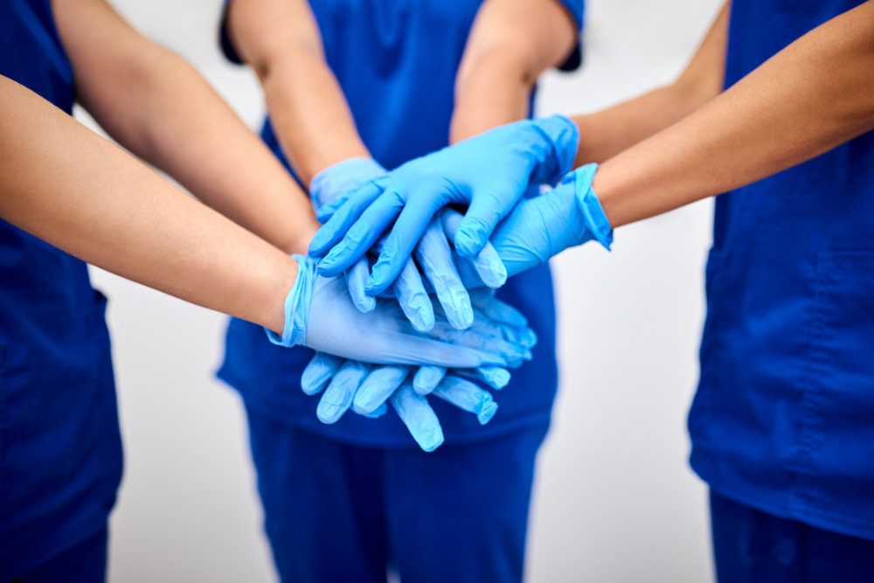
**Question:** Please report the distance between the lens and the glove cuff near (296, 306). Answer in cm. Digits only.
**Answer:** 71.5

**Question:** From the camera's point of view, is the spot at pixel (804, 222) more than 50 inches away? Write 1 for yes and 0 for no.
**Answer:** 0

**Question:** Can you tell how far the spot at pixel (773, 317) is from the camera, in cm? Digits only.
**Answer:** 72.9

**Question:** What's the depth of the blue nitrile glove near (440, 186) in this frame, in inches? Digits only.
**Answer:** 28.8

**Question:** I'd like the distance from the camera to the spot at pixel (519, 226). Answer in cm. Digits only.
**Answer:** 74.0

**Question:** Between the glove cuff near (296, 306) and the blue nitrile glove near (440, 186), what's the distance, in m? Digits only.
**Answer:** 0.132

